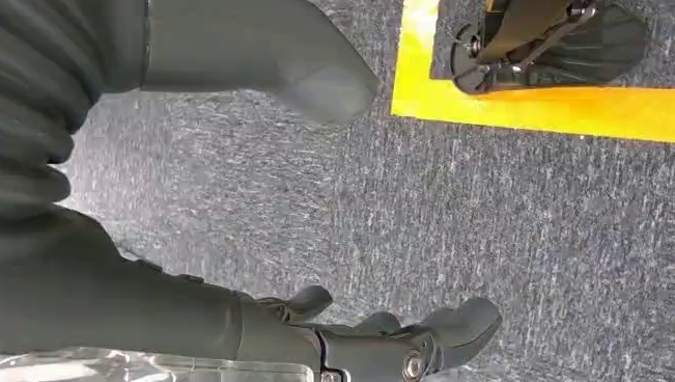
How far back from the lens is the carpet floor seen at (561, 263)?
~0.543 meters

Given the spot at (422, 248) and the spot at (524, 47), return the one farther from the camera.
the spot at (422, 248)

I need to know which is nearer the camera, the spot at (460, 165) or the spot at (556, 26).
the spot at (556, 26)

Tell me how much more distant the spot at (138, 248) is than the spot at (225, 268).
~0.188 meters

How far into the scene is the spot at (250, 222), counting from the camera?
~0.886 meters

